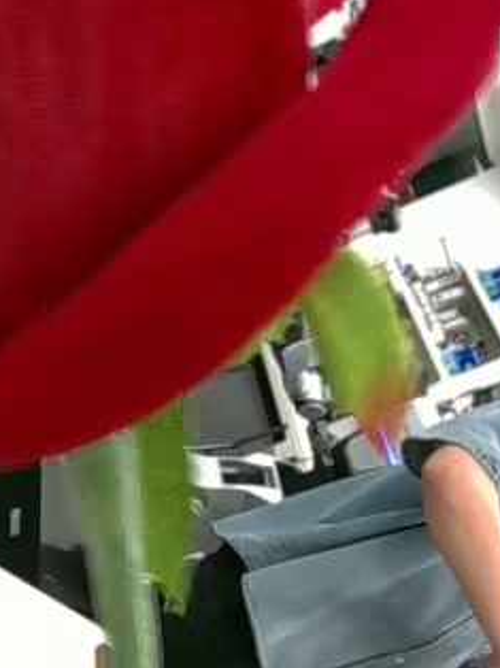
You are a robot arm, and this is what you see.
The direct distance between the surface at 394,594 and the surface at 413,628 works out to 6 cm.
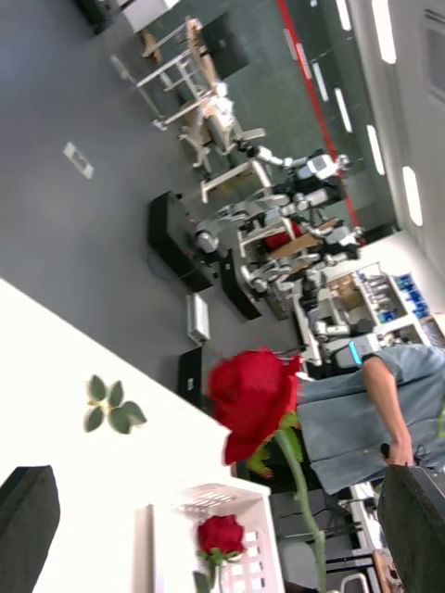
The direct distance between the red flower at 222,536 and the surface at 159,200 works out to 267 cm.
